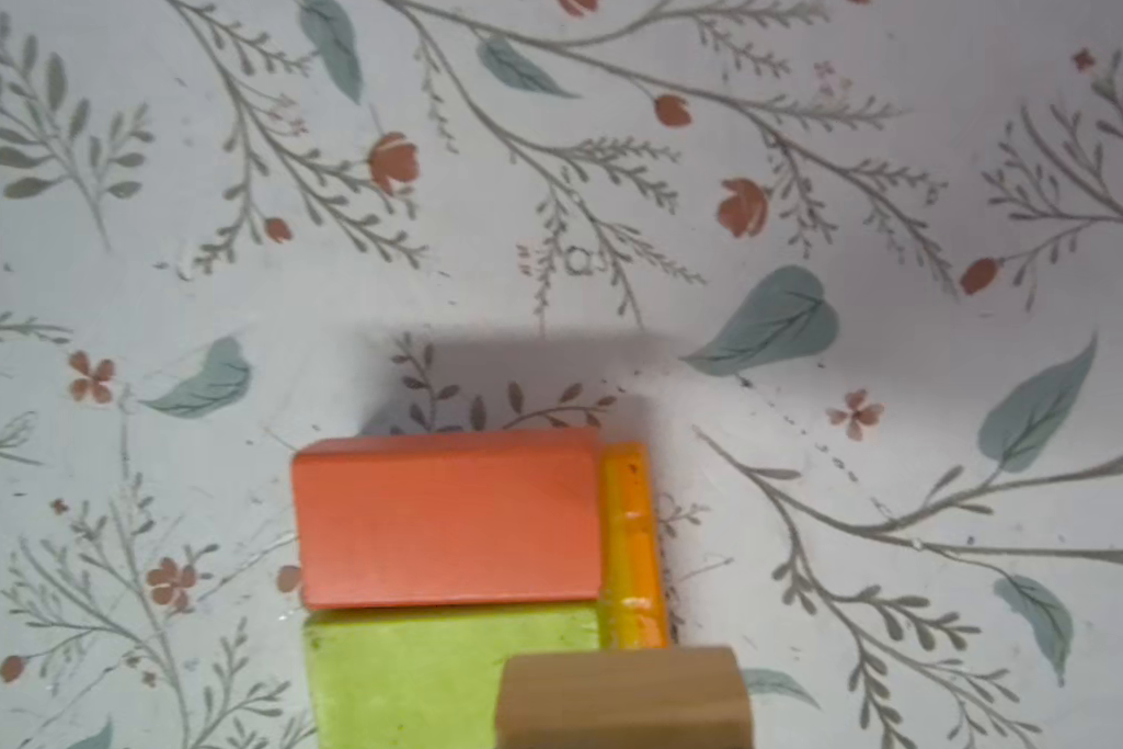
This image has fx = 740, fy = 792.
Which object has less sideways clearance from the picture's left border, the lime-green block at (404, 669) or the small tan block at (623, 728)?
The lime-green block.
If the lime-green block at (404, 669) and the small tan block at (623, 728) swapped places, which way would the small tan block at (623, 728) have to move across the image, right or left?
Left.
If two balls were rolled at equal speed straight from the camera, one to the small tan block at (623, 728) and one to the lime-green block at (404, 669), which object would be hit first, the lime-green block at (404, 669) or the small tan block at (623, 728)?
The small tan block.
